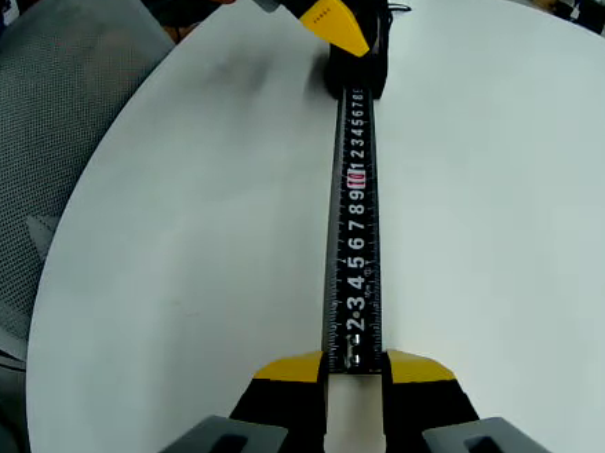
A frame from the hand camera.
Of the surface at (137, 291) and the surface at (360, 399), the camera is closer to the surface at (360, 399).
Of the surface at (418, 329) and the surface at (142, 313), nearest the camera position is the surface at (418, 329).
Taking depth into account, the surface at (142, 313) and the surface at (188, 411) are 64 mm apart.
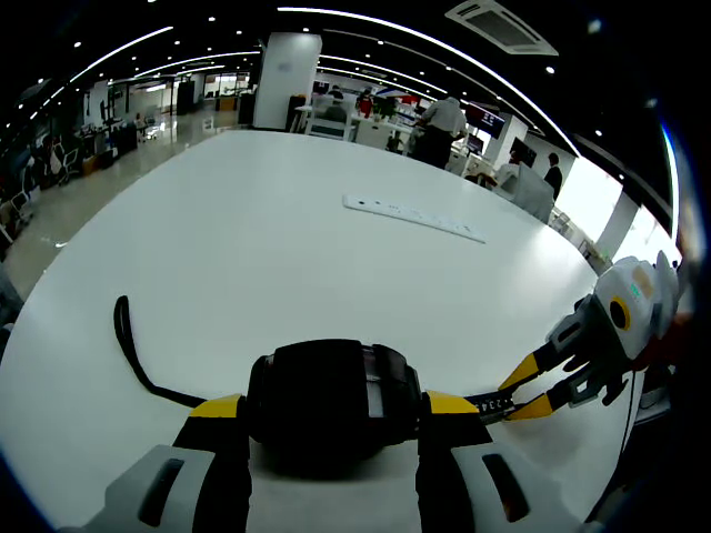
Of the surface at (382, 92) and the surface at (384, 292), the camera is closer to the surface at (384, 292).
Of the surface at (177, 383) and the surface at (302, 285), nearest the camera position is the surface at (177, 383).
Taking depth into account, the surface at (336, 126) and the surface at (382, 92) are 3472 mm apart.
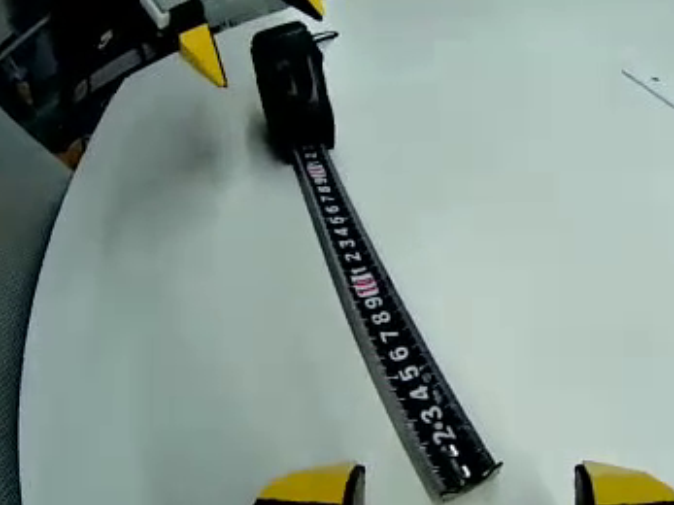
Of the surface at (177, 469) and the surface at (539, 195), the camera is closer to the surface at (177, 469).
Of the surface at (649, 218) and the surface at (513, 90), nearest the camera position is the surface at (649, 218).
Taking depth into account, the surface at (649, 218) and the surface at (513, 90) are 167 mm apart.
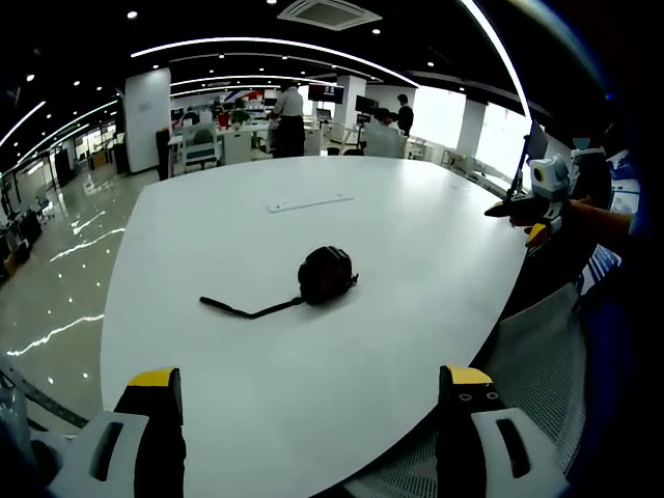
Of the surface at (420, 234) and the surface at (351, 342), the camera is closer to the surface at (351, 342).
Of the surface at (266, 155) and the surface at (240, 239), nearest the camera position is the surface at (240, 239).
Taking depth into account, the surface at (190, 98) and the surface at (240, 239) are 6494 mm apart.
